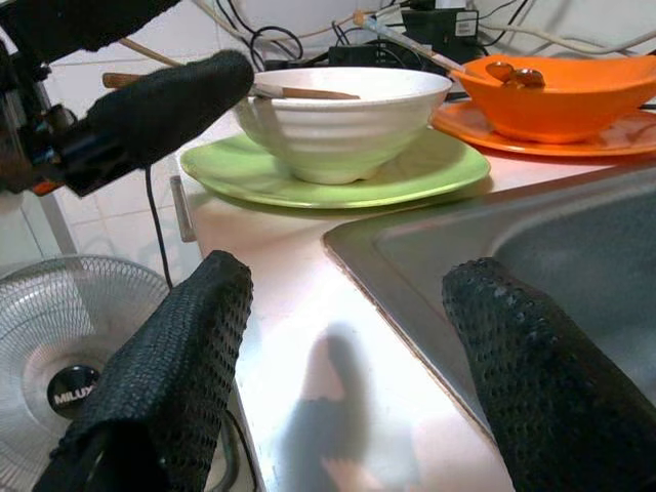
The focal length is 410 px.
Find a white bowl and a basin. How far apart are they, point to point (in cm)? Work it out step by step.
White bowl: pixel (333, 142), depth ≈ 24.6 cm
Basin: pixel (572, 236), depth ≈ 27.4 cm
Offset in the image plane ≈ 17.0 cm
Depth offset = 27.4 - 24.6 = 2.8 cm
Straight-line distance = sqrt(offset in the image plane^2 + depth offset^2) = sqrt(17.0^2 + 2.8^2) = 17.2 cm
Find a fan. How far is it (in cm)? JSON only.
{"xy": [44, 337], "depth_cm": 83.7}
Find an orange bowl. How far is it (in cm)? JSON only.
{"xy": [600, 103], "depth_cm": 31.1}
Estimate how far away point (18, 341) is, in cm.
81.9
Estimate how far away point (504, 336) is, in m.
0.07
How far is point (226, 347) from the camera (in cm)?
7.9
